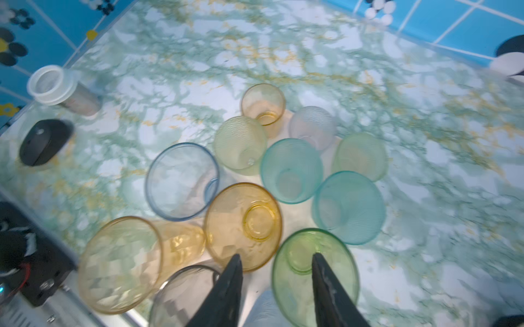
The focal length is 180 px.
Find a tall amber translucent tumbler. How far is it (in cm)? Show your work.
Location: (137, 251)
Edges: (109, 222), (159, 286)
Size in pixels = √((159 - 109)² + (286 - 222)²) = 81 px
True size ≈ 8.3 cm
Depth = focal length · true size / size in pixels = 180 · 8.3 / 81 = 18.4 cm
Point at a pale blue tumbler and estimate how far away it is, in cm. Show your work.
Location: (292, 168)
Edges: (269, 147), (314, 192)
Size in pixels = √((314 - 269)² + (192 - 147)²) = 64 px
True size ≈ 7.6 cm
Depth = focal length · true size / size in pixels = 180 · 7.6 / 64 = 21.4 cm
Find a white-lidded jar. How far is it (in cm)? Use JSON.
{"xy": [77, 100], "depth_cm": 35.7}
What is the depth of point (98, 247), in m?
0.189
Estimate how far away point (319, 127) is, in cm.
28.3
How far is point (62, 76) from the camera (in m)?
0.329
